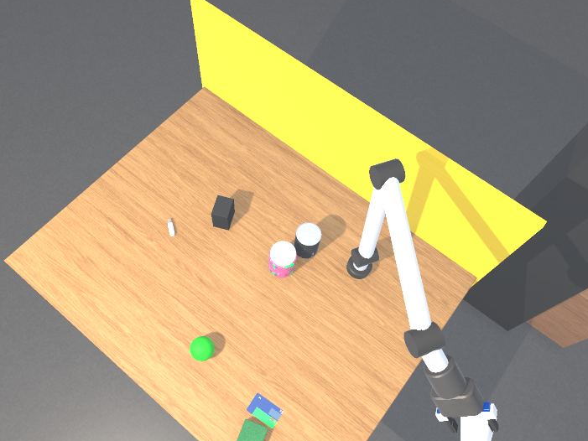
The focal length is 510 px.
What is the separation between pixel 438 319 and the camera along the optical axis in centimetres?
149.9

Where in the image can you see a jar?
(282, 259)

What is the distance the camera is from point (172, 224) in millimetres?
1560

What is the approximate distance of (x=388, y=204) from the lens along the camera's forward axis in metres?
1.112

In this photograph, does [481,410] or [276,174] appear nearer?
[481,410]

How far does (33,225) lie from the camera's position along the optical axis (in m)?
2.493

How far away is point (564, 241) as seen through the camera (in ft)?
5.742

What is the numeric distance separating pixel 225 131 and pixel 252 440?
98.6 centimetres

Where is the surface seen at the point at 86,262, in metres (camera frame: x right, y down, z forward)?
(-0.618, 0.126, 1.499)

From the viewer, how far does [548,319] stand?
91.38 inches

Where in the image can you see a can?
(307, 240)

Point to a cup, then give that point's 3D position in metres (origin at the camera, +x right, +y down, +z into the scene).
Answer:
(475,435), at (0.383, 0.455, 1.079)

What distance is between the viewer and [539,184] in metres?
1.997

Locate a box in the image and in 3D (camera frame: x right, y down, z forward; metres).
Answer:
[223, 212], at (-0.210, -0.024, 1.505)

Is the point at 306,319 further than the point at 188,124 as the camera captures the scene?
No

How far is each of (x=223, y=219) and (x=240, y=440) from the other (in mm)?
614

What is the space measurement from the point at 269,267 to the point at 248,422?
1.425 ft

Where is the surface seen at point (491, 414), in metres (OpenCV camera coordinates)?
(0.408, 0.402, 1.058)

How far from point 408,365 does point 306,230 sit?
47.6 centimetres

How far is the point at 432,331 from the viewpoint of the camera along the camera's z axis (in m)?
1.013

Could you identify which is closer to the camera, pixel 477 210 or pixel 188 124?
pixel 477 210
